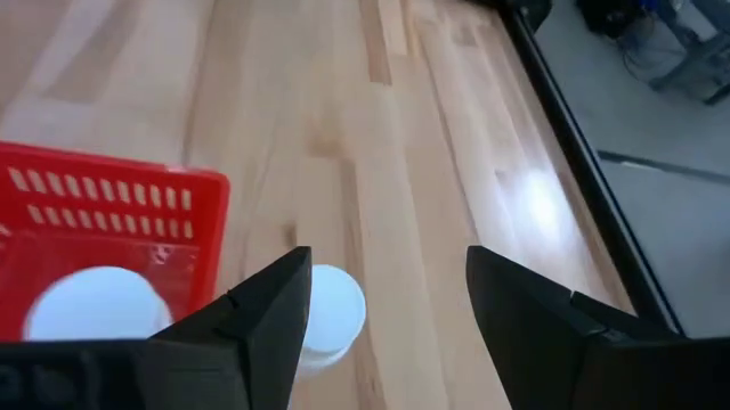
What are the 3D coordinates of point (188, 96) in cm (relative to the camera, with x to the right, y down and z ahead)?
(-12.8, -7.8, 27.2)

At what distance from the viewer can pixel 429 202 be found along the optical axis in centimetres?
29.1

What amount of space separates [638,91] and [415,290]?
3146 millimetres

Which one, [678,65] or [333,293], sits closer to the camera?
[333,293]

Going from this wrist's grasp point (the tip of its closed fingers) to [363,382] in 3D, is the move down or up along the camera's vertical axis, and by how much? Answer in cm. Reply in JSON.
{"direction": "down", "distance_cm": 8.2}

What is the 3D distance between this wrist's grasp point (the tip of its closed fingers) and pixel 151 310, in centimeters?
8.8

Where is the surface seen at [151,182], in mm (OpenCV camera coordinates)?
(-101, -9, 177)

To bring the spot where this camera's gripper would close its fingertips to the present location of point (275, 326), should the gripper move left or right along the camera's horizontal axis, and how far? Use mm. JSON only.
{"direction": "left", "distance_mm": 27}

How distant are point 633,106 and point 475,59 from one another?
2.667 m

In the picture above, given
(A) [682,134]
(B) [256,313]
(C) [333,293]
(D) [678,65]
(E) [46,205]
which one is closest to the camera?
(B) [256,313]

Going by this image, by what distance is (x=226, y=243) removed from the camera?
0.734 feet

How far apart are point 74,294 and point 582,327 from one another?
0.147 m

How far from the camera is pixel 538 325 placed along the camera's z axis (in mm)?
73

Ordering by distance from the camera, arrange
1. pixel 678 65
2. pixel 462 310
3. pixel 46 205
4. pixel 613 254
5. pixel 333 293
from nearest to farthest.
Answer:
1. pixel 333 293
2. pixel 46 205
3. pixel 462 310
4. pixel 613 254
5. pixel 678 65

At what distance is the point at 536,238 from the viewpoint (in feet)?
1.012

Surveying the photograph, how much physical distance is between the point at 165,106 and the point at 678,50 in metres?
3.789

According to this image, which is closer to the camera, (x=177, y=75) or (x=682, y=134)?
(x=177, y=75)

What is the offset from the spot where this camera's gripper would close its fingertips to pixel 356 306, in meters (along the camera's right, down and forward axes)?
(-0.013, 0.025, 0.045)

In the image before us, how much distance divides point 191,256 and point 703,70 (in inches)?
149.41

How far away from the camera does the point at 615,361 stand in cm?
5.5

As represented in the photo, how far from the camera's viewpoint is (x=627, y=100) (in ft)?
8.109

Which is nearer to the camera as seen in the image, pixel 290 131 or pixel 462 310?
pixel 462 310

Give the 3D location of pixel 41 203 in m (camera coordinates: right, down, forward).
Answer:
(-0.157, 0.001, 0.179)

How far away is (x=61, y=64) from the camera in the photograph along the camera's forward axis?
0.252 meters

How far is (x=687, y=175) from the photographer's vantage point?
2.182m

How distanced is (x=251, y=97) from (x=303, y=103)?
41 millimetres

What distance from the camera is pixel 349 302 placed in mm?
154
